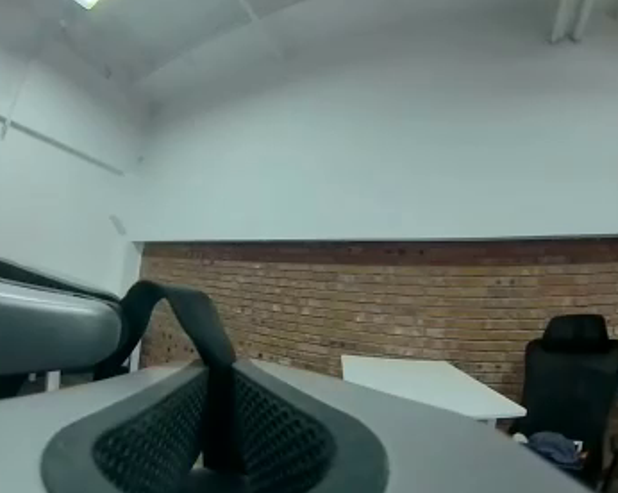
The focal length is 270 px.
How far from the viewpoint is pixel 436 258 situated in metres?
1.64

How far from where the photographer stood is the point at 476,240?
1.51 metres

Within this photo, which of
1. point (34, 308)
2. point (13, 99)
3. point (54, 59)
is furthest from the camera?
point (54, 59)

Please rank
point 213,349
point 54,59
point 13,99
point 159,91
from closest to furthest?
point 213,349 → point 13,99 → point 54,59 → point 159,91

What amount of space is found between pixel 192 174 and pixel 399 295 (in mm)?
1916

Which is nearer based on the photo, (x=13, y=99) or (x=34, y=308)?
(x=34, y=308)

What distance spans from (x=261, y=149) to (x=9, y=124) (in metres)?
2.16

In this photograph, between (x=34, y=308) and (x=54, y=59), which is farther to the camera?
(x=54, y=59)

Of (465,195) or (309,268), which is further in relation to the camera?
(309,268)

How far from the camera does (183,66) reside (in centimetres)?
214.8

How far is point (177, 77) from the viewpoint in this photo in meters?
2.28

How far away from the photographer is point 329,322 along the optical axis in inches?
69.27

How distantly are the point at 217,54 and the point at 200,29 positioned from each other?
0.899 ft

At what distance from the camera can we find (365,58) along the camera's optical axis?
1857mm

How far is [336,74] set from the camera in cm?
191.2

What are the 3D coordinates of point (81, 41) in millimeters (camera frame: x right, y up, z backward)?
(-2057, 2047, -1590)

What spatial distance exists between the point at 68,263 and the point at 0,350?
267.2 centimetres

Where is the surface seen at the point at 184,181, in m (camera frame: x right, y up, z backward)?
(-1.105, 0.601, -2.232)

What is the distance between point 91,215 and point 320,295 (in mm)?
2217

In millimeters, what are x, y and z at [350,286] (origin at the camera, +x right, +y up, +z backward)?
(268, -252, -1764)

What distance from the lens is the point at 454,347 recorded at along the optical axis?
4.973 feet

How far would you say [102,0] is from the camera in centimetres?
129.4

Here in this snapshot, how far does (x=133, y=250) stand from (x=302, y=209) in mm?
1877
